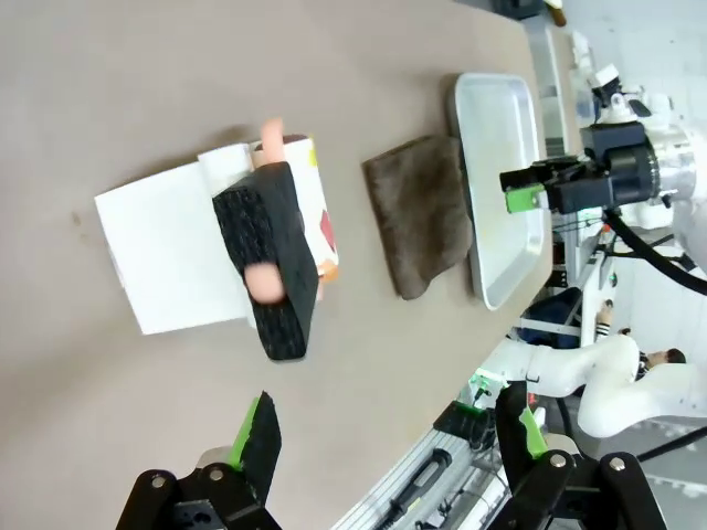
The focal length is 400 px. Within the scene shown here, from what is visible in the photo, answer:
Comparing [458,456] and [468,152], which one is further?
[458,456]

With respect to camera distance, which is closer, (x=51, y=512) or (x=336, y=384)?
(x=51, y=512)

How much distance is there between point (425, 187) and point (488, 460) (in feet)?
2.926

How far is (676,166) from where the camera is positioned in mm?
298

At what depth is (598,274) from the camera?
1928mm

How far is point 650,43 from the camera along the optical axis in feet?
6.981

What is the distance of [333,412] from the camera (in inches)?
16.00

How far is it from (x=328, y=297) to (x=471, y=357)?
34.2 cm

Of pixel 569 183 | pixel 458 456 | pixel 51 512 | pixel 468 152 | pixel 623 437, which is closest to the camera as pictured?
pixel 51 512

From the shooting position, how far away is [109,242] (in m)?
0.231

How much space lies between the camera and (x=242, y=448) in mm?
93

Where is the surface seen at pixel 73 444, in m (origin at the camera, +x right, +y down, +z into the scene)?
(-0.202, 0.125, 0.218)

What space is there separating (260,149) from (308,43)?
14.4cm

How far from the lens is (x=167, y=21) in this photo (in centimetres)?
23.4

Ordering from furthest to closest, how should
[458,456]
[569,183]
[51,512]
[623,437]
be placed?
[623,437] > [458,456] > [569,183] > [51,512]

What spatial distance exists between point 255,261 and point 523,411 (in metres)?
0.113

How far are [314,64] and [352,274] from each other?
0.210 m

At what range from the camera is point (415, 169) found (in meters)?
0.446

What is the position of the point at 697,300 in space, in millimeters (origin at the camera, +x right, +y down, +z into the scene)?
(2850, 252, 2449)

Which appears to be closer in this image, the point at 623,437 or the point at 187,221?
the point at 187,221

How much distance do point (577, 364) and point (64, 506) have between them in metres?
0.912

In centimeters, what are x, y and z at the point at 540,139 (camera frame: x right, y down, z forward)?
(39.6, -28.0, 76.2)

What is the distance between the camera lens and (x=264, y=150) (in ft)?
0.786
